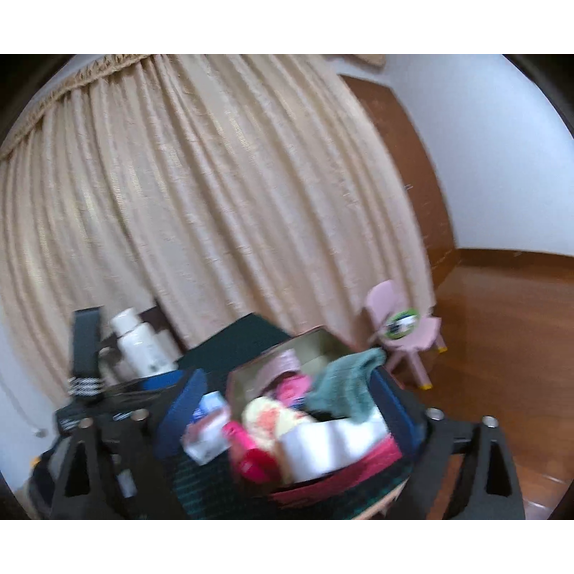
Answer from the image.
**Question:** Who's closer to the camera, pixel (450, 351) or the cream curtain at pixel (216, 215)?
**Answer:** the cream curtain at pixel (216, 215)

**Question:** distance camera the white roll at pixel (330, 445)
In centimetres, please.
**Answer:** ~14 cm

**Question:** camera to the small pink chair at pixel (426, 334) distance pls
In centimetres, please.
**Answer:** ~95 cm

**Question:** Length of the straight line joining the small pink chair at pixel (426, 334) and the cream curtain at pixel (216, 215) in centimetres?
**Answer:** ~111 cm

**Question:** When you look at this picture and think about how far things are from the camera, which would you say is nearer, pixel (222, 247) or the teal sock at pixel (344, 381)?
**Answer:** the teal sock at pixel (344, 381)

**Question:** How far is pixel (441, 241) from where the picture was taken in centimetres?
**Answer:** ~168 cm

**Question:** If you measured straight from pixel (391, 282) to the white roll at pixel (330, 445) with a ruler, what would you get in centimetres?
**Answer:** ~117 cm

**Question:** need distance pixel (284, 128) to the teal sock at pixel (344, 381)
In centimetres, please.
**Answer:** ~113 cm

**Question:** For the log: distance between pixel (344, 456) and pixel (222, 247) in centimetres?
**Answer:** ~84 cm

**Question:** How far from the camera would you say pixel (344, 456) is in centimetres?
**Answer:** ~14 cm

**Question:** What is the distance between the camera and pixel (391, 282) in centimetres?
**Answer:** ~114 cm

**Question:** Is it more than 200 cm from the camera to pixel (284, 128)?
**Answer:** no

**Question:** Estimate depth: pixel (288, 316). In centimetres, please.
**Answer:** ~95 cm

